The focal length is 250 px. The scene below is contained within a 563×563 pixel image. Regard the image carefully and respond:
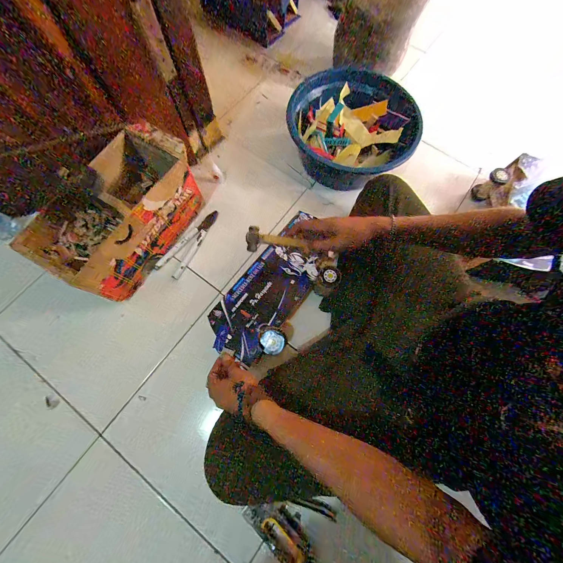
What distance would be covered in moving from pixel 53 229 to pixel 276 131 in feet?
2.081

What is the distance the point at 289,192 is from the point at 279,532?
0.770 metres

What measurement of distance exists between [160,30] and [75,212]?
15.58 inches

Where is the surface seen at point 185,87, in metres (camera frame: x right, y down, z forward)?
(-0.221, -0.445, 0.563)

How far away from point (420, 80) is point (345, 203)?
0.710 meters

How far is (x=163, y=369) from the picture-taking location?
569 millimetres

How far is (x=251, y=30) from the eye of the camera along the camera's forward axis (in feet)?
2.691

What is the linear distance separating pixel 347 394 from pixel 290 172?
0.592 metres

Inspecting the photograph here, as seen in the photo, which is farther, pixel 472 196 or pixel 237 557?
pixel 472 196

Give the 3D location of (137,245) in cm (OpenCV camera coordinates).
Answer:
(-31.4, -7.8, 53.5)

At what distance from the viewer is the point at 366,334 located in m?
0.486

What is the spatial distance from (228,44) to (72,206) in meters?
0.771

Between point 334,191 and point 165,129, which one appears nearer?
point 165,129

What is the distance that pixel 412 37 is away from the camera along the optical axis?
0.703 m

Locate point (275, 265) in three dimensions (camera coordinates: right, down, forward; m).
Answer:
(-0.013, -0.035, 0.528)

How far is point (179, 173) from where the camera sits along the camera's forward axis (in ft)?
1.784

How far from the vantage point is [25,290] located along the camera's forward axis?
60.5 cm

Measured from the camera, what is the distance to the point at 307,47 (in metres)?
0.909

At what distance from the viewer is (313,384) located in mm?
481

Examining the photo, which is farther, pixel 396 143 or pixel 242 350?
pixel 396 143

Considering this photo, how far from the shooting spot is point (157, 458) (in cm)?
52.2
